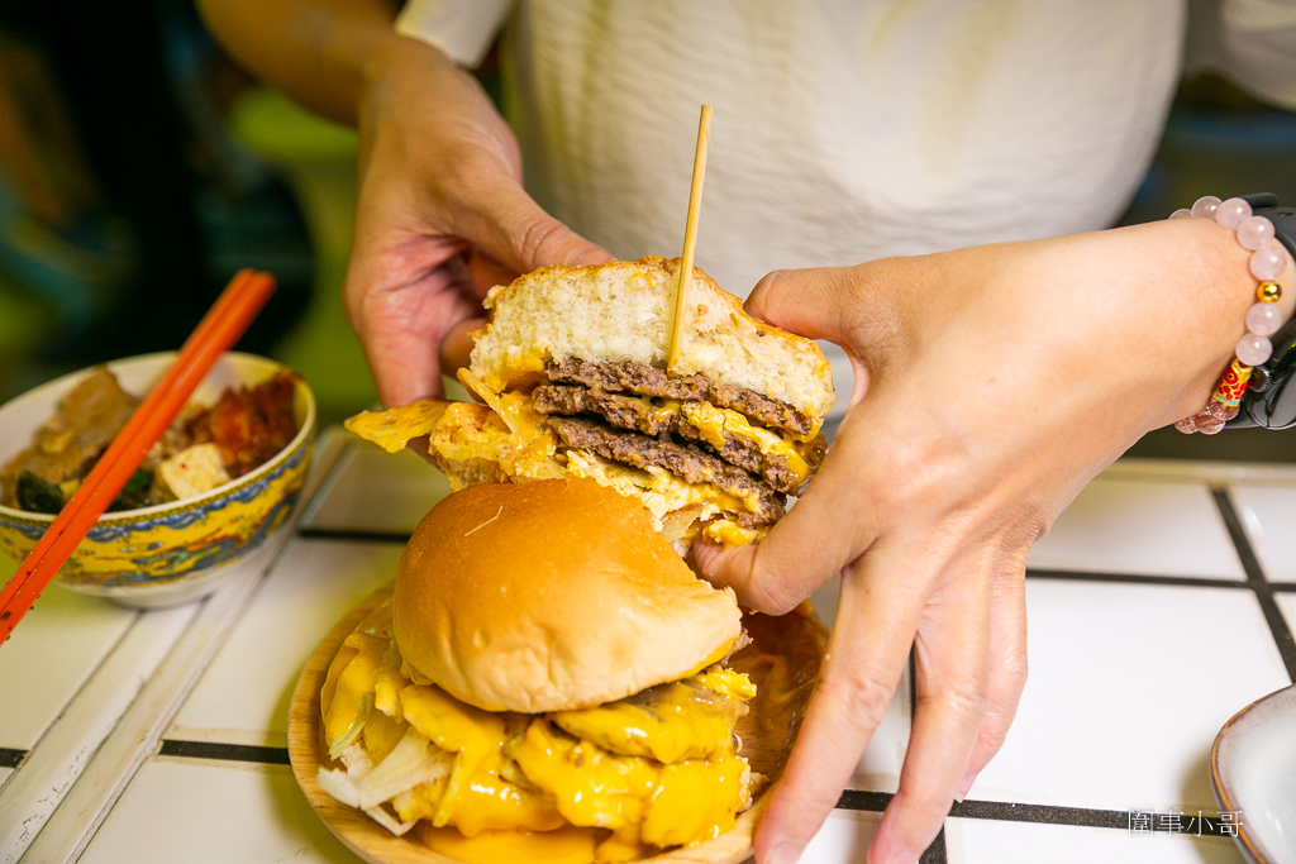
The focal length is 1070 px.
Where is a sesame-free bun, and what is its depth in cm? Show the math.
Pixel: (644, 330)
Edges: (486, 308), (825, 362)
Span in pixels = √((825 - 486)² + (362 - 308)²) = 343 px
Actual span ≈ 9.9 cm
Depth = focal length × actual span / span in pixels = 1070 × 9.9 / 343 = 30.9 cm
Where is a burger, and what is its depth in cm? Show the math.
Pixel: (628, 400)
Edges: (352, 420), (822, 420)
Span in pixels = 822 - 352 = 470 px
Actual span ≈ 13.7 cm
Depth = focal length × actual span / span in pixels = 1070 × 13.7 / 470 = 31.2 cm
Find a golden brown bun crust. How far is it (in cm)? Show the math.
Pixel: (551, 597)
Edges: (395, 585), (741, 615)
Span in pixels = √((741 - 395)² + (615 - 585)²) = 347 px
Actual span ≈ 8.9 cm
Depth = focal length × actual span / span in pixels = 1070 × 8.9 / 347 = 27.4 cm
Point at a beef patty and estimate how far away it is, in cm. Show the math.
Pixel: (671, 424)
Edges: (537, 387), (814, 468)
Span in pixels = √((814 - 537)² + (468 - 387)²) = 289 px
Actual span ≈ 8.4 cm
Depth = focal length × actual span / span in pixels = 1070 × 8.4 / 289 = 31.1 cm
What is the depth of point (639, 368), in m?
0.313
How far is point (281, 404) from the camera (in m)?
0.423
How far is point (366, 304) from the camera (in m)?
0.391
